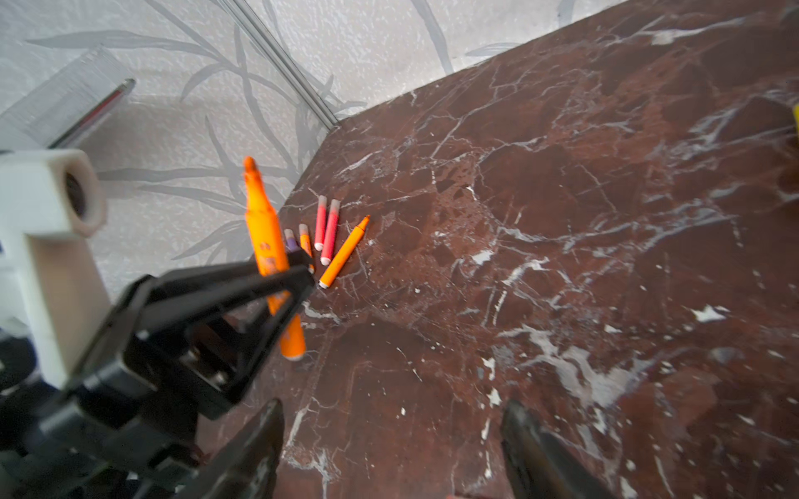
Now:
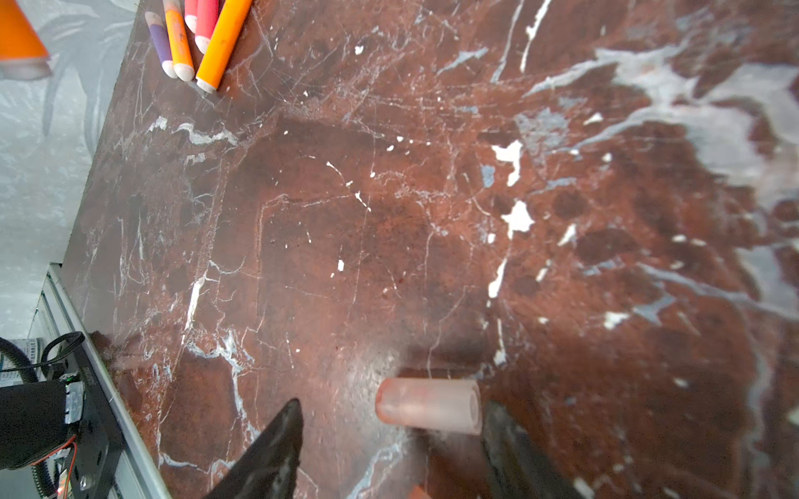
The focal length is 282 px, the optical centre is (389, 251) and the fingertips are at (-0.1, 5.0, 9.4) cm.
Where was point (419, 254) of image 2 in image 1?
[447, 410]
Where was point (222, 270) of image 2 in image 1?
[321, 405]
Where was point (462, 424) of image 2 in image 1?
out of view
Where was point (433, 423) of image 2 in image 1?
out of view
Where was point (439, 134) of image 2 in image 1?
[457, 346]
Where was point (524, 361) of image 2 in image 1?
[499, 476]
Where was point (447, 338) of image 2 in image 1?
[462, 461]
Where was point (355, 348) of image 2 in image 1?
[410, 466]
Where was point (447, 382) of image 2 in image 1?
[461, 487]
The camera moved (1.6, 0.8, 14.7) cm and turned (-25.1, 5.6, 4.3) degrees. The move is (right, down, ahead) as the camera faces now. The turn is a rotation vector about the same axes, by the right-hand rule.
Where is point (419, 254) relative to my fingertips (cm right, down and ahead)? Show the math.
Match in image 1: (447, 410)
Lens distortion: small, but non-square pixels can throw off triangulation
Depth by eye ≈ 12.0 cm
Right of the camera = (x - centre x) × depth / focal length = (419 - 389) × 12.0 / 282 = 1.3 cm
Down from the camera = (y - centre y) × depth / focal length = (254 - 251) × 12.0 / 282 = 0.1 cm
Offset = (right, down, depth) - fingertips = (1.3, 0.1, 12.0) - (-0.1, 5.0, 9.4) = (1.4, -4.9, 2.6) cm
Would closing now pinch that exact spot? no
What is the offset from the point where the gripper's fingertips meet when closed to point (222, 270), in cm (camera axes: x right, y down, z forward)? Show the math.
Match in image 1: (321, 405)
Lens distortion: small
With the camera's turn undone = (321, 405) rotated by (25.1, -5.6, -4.3) degrees = (308, 275)
Parallax in x = 308 - 222 = 86 px
Pixels from centre = 308 - 389 = -81 px
Depth = (focal length × move right - pixels from centre × move ahead) / parallax = (282 × 1.6 - (-81) × 14.7) / 86 = (451.2 - (-1190.7)) / 86 = 1641.9 / 86 = 19.1 cm
Right of the camera = (x - centre x) × depth / focal length = (222 - 389) × 19.1 / 282 = -11.3 cm
Down from the camera = (y - centre y) × depth / focal length = (270 - 251) × 19.1 / 282 = 1.3 cm
Offset = (right, down, depth) - fingertips = (-11.3, 1.3, 19.1) - (-0.1, 5.0, 9.4) = (-11.2, -3.7, 9.7) cm
Would closing now pinch that exact spot? no
